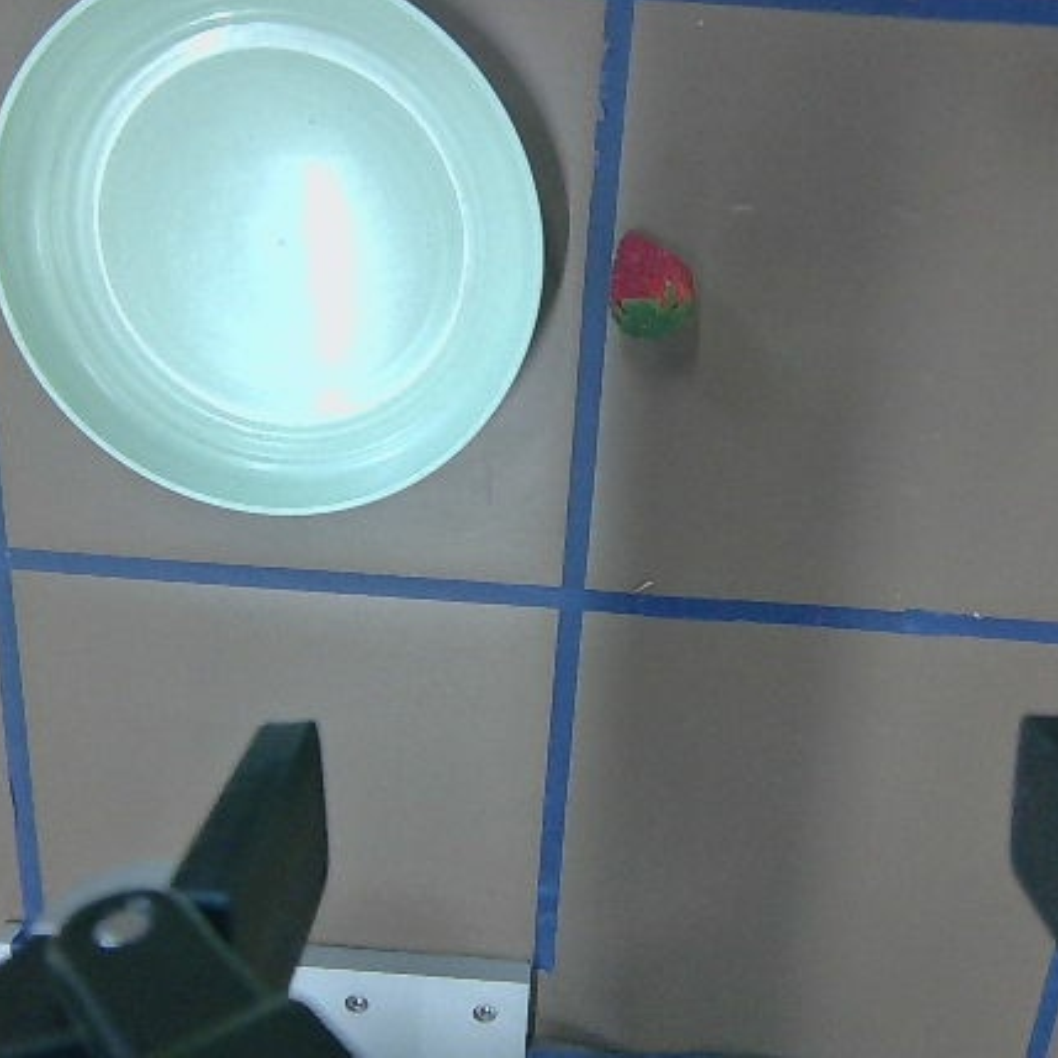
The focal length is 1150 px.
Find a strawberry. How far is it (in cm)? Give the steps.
Pixel: (654, 282)
Edge pixels: (652, 240), (652, 336)
Size in pixels = 336 - 240 = 96 px
Physical size: about 3.6 cm
Depth = focal length * physical size / size in pixels = 1150 * 3.6 / 96 = 43.1 cm
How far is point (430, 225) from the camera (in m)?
0.417
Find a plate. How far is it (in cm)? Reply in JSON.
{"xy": [265, 230], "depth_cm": 42.0}
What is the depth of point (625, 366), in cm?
44.0
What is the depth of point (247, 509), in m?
0.436
